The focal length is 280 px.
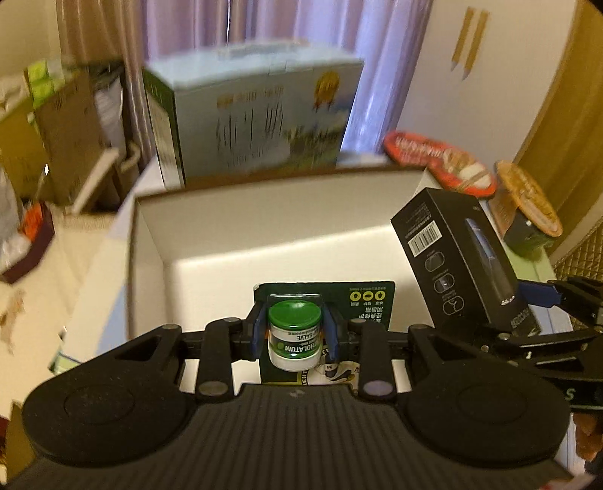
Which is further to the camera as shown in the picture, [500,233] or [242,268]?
[500,233]

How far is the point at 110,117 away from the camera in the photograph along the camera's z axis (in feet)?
3.241

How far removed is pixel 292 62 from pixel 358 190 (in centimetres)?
17.2

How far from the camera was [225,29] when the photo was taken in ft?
3.033

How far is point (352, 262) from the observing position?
0.360m

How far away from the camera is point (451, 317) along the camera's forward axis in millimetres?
149

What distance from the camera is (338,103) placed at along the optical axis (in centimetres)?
36.7

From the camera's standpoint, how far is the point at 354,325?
0.344 ft

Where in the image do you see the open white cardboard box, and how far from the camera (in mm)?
(150,225), 265 mm

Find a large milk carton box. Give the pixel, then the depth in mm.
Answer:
[260,112], 290 mm

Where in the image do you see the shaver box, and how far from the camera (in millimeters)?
[459, 259], 147 millimeters

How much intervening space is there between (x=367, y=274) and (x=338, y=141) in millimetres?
225

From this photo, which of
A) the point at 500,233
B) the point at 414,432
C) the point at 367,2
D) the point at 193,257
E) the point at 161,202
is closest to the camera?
the point at 414,432

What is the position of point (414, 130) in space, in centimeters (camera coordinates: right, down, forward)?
(51.2, -47.3, 108.4)

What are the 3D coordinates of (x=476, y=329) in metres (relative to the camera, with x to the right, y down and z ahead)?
(0.101, 0.050, 0.128)

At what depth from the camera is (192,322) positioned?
284 millimetres

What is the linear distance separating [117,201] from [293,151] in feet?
3.854

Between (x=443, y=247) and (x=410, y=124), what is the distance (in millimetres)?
1167

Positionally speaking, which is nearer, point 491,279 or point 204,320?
point 491,279

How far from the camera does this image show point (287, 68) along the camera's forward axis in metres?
0.267
